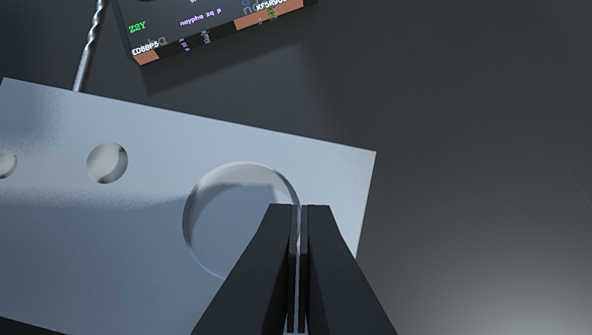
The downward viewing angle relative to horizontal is 75°.
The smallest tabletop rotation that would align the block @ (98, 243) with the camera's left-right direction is 13°.
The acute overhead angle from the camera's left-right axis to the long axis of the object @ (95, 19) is 82°.
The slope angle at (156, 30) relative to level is 0°.
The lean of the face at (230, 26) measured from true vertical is 0°.
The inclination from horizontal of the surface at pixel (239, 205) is 0°.
